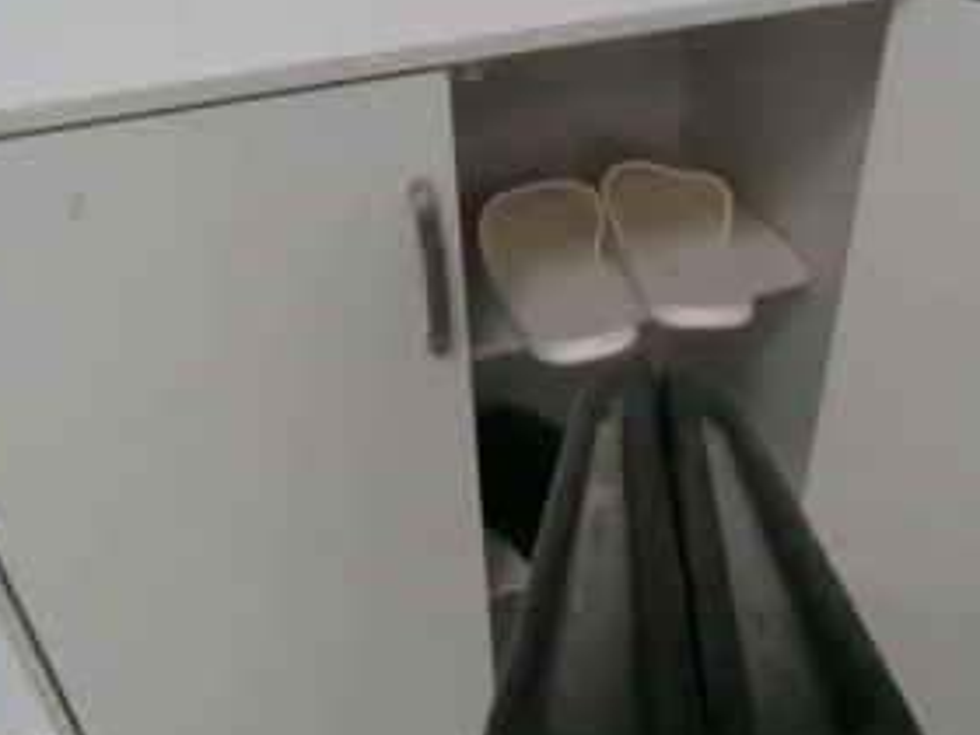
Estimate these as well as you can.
Q1. check: width of the slipper at [663, 201] < 20cm? Write 1 for yes and 0 for no.
A1. 1

Q2. How far is the slipper at [663, 201] from me, looking through this camera? Reply in plain English.
A2. It's roughly 65cm from the lens.

Q3. Camera distance of the metal handle at [421, 187]? Reply in plain English.
A3. 45cm, roughly.

